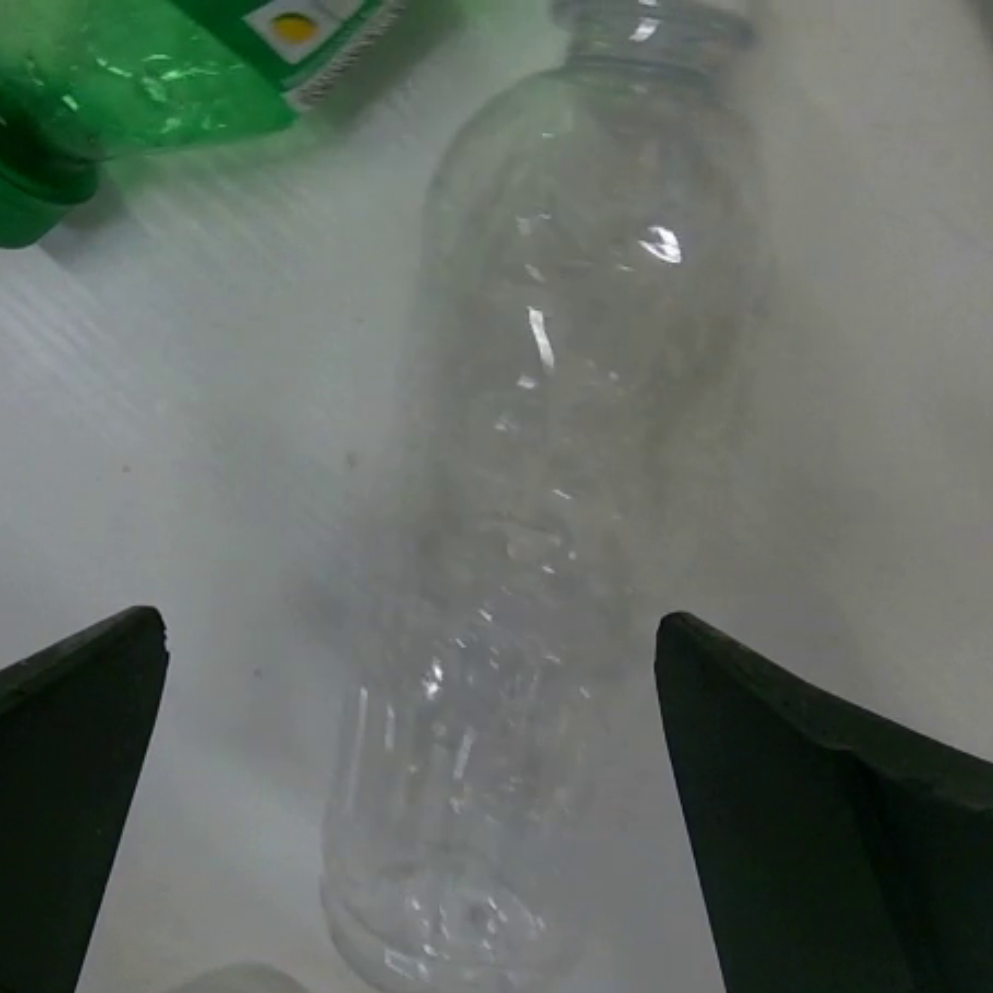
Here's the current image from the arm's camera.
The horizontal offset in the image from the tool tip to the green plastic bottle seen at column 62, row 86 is 0.059 m left.
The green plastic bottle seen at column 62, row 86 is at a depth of 0.145 m.
